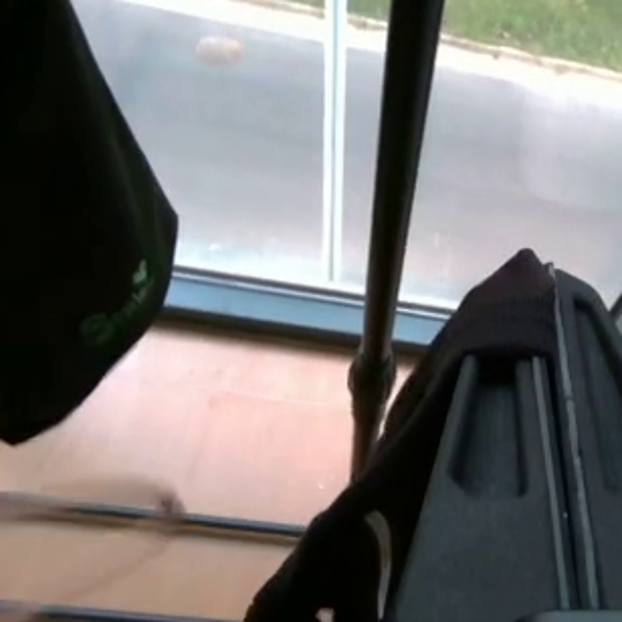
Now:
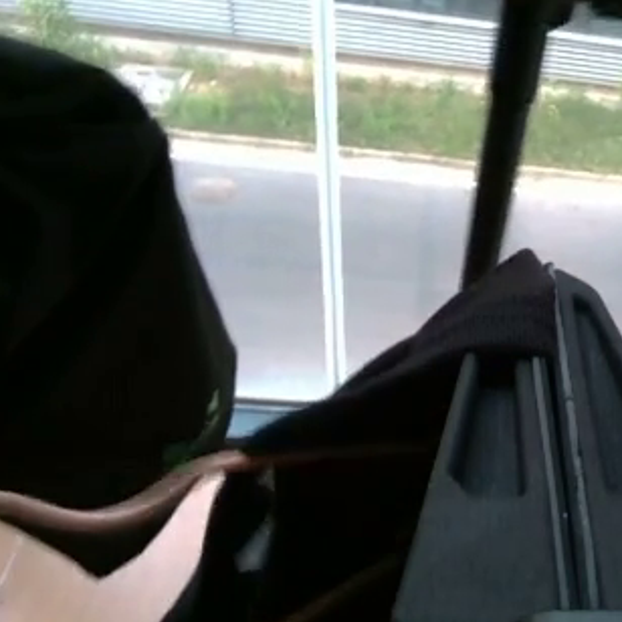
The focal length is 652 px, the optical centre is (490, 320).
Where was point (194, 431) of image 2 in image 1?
[118, 304]
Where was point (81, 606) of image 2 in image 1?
[41, 464]
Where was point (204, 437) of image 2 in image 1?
[131, 310]
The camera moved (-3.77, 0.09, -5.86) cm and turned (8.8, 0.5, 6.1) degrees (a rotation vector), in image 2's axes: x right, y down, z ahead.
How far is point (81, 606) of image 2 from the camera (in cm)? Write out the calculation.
In image 1: (41, 464)
Lens distortion: too large to triangulate
Depth by eye ≈ 104.9 cm
